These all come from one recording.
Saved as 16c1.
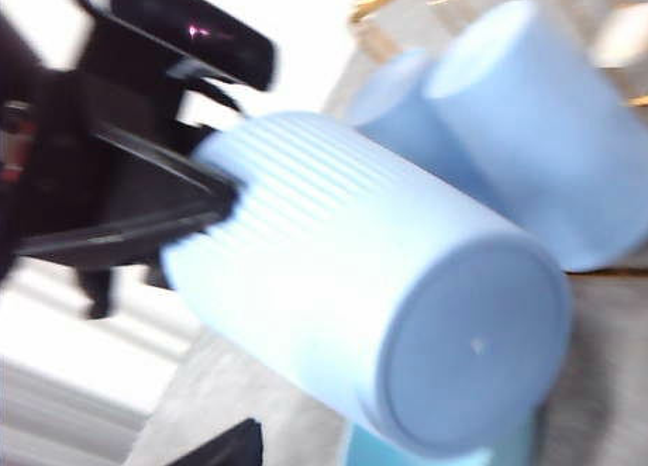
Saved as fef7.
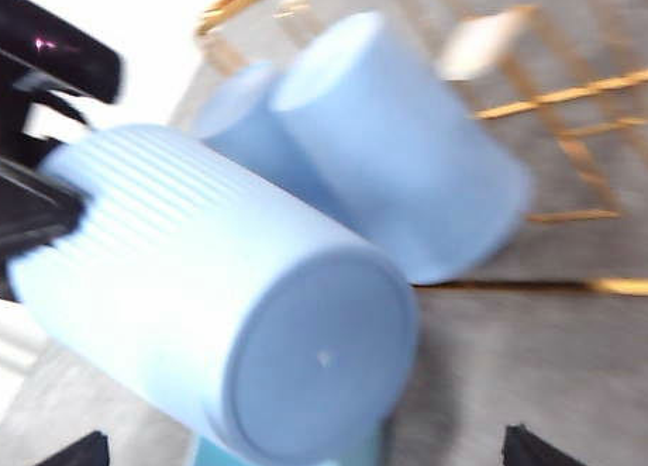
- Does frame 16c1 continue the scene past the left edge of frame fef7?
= yes
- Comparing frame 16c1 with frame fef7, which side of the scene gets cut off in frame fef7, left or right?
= left
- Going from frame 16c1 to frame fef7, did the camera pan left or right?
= right
